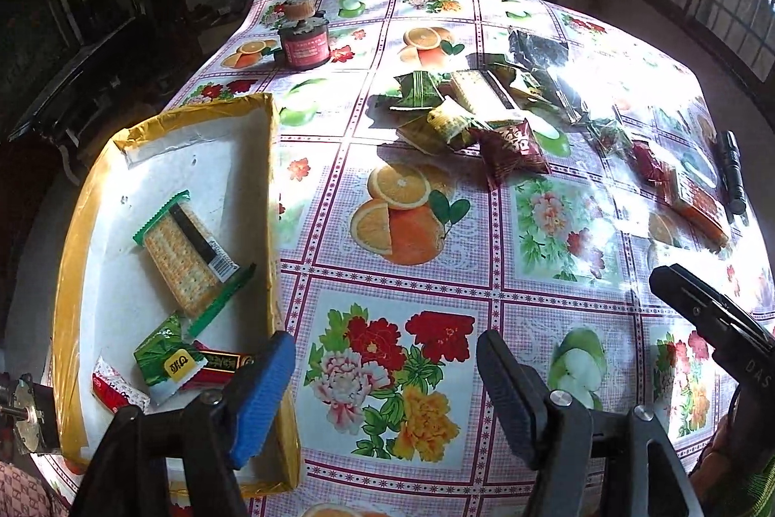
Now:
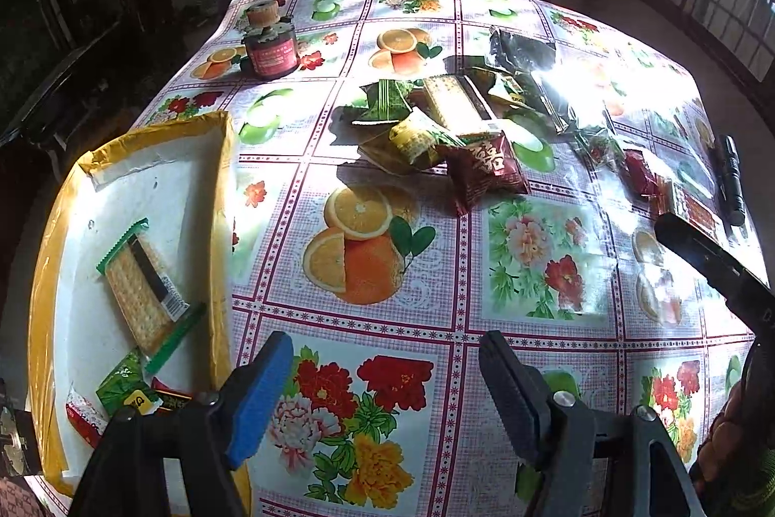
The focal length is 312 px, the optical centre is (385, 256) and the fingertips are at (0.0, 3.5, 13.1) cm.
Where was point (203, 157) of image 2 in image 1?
[244, 136]
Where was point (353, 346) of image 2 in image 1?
[401, 303]
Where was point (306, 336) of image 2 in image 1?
[356, 294]
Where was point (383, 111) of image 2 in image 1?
[417, 99]
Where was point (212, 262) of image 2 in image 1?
[268, 223]
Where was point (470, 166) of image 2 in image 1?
[499, 146]
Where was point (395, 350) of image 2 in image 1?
[440, 306]
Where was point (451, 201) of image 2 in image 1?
[482, 177]
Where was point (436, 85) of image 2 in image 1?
[463, 78]
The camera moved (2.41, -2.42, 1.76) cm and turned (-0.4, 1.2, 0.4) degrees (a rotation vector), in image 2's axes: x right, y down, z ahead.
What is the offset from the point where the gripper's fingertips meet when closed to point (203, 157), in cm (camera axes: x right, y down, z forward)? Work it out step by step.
In image 1: (244, 136)
Lens distortion: too large to triangulate
Depth ≈ 23.4 cm
Right of the camera ≈ -16.2 cm
Down from the camera ≈ -8.8 cm
Offset = (right, down, depth) - fingertips = (-16.2, -8.8, 23.4) - (0.0, 3.5, 13.1) = (-16.2, -12.3, 10.3) cm
Between the fingers? no
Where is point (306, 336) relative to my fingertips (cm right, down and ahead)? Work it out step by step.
In image 1: (356, 294)
Lens distortion: small
With the camera's turn undone = (356, 294) rotated by (0.4, -1.2, -0.4) degrees = (350, 292)
Disparity in x = 350 - 306 = 44 px
Pixels from centre = 350 - 385 = -35 px
Depth = (focal length * move right - pixels from centre * move ahead) / disparity = (312 * 2.41 - (-35) * 1.76) / 44 = (751.92 - (-61.6)) / 44 = 813.52 / 44 = 18.5 cm
Right of the camera ≈ -4.9 cm
Down from the camera ≈ 4.9 cm
Offset = (right, down, depth) - fingertips = (-4.9, 4.9, 18.5) - (0.0, 3.5, 13.1) = (-4.9, 1.4, 5.4) cm
Between the fingers? no
